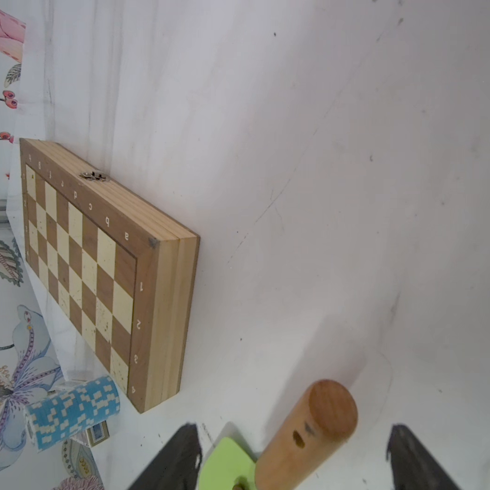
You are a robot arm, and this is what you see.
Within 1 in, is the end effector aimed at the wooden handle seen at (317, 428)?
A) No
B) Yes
B) Yes
